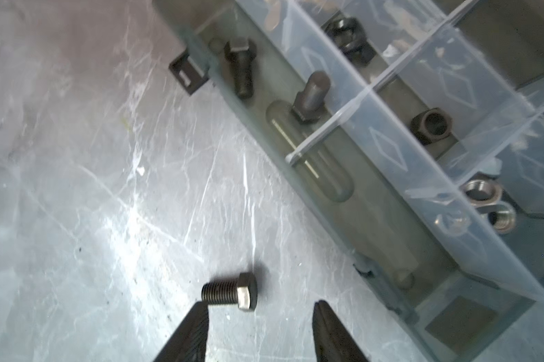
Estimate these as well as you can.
The case at column 366, row 230 is positioned to the gripper's right.
The axial distance from the jaws to the case at column 366, row 230 is 0.09 metres.
